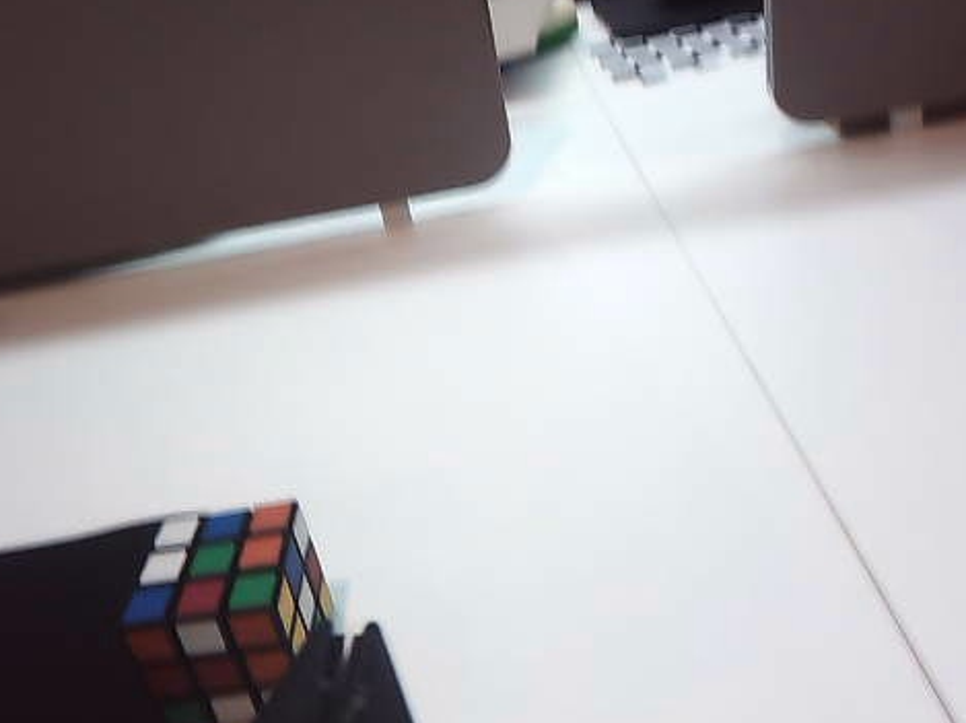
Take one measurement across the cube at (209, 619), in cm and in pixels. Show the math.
Real size ≈ 7.9 cm
Edge pixels: (131, 648), (324, 577)
Apparent size = sqrt((324 - 131)^2 + (648 - 577)^2) = 206 px
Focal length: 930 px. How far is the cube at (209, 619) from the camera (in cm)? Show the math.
Distance from the camera = focal length * real size / apparent size = 930 * 7.9 / 206 = 35.7 cm
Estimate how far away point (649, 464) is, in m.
0.439
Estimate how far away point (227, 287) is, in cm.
72.2
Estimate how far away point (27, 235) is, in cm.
75.7
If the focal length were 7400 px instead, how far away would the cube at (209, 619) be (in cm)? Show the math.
Distance from the camera = focal length * real size / apparent size = 7400 * 7.9 / 206 = 283.8 cm
